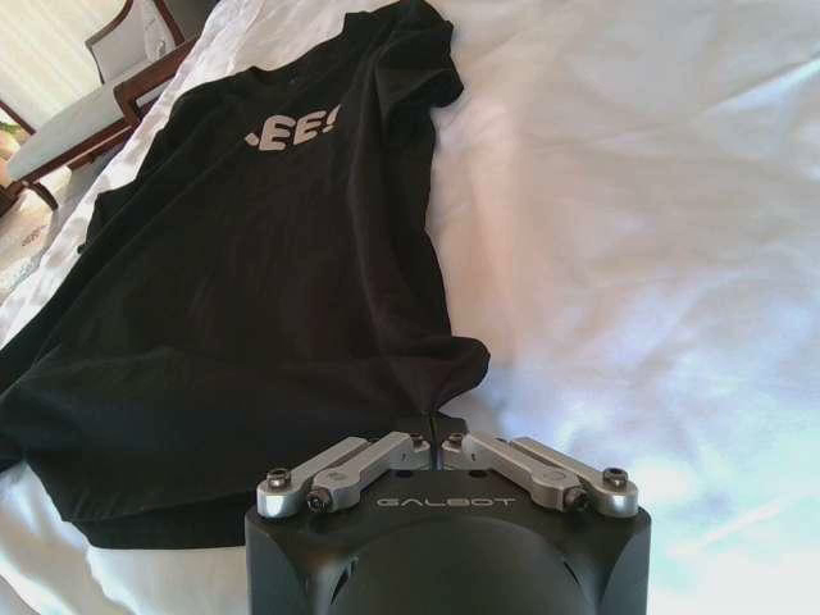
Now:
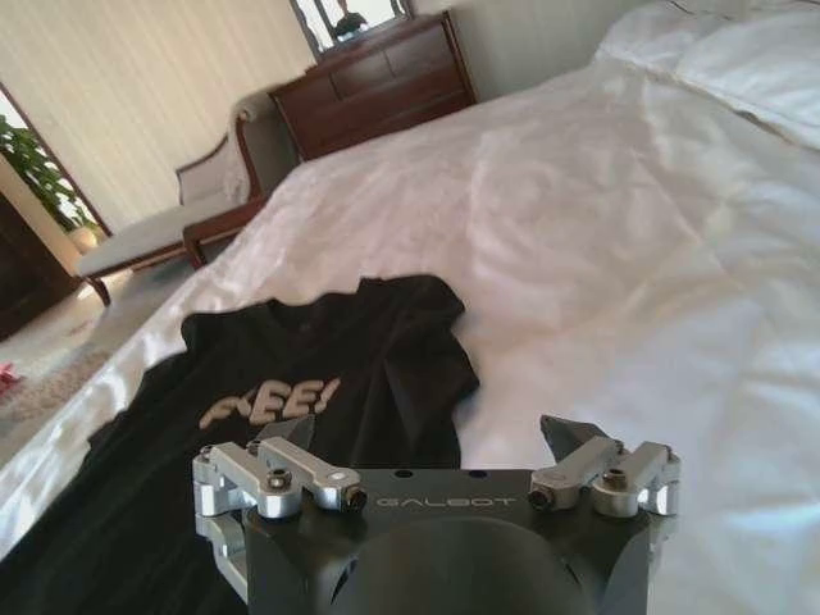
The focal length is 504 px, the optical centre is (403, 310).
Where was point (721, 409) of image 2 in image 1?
[721, 17]
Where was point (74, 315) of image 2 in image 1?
[23, 225]
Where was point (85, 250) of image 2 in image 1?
[9, 155]
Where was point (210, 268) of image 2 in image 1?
[157, 102]
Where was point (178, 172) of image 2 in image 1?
[89, 44]
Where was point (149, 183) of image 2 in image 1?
[59, 64]
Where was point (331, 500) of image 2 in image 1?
moved
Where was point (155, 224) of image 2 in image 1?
[81, 110]
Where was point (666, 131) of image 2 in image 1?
out of view
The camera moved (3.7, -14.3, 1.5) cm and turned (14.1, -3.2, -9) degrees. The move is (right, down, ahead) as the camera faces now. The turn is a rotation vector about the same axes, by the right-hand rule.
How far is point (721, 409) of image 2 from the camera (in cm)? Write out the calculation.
Same point in image 1: (721, 17)
Lens distortion: small
Corrected for the turn = (721, 17) rotated by (-14.1, 3.2, 9) degrees = (761, 207)
Shift in y = 207 - 409 = -202 px
Pixels from centre = 207 - 310 = -103 px
Depth = (focal length · move down - pixels from centre · move ahead) / shift = (504 · (-14.3) - (-103) · 1.5) / (-202) = (-7207.2 - (-154.5)) / (-202) = -7052.7 / (-202) = 34.9 cm
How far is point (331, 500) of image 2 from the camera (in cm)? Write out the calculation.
Same point in image 1: it moved, so can't triangulate
Depth ≈ 12.1 cm
